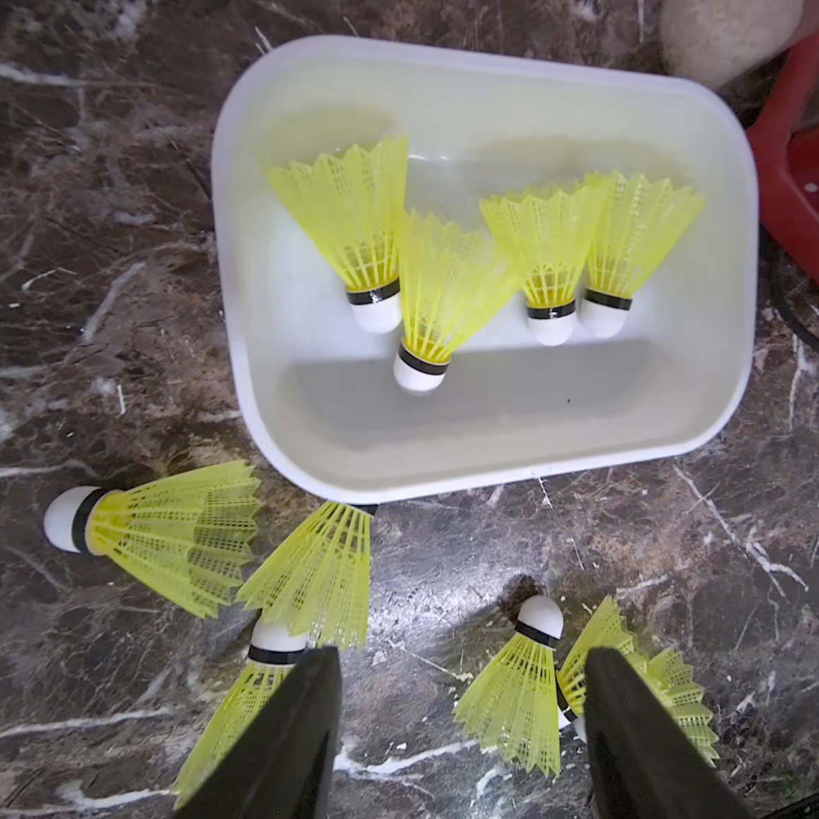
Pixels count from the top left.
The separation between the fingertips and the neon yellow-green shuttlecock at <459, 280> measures 145 mm.
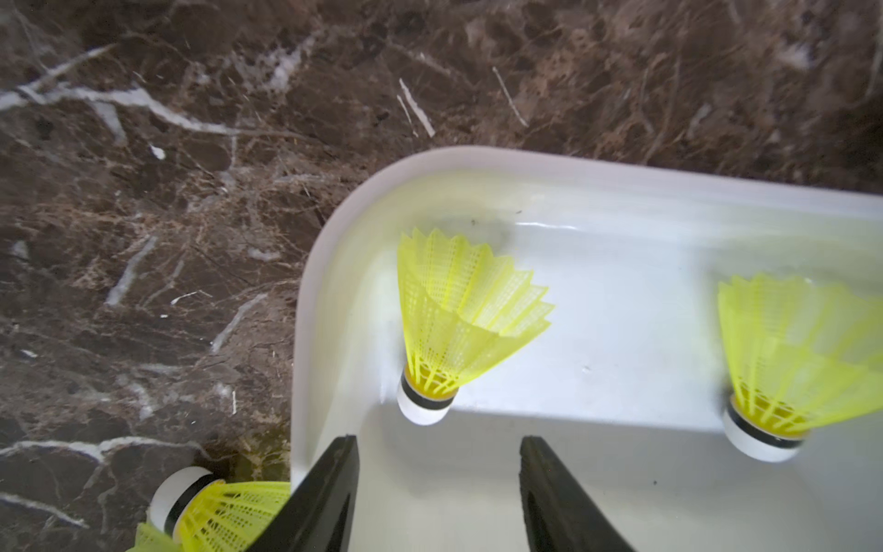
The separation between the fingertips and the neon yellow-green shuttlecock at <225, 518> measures 120 mm.
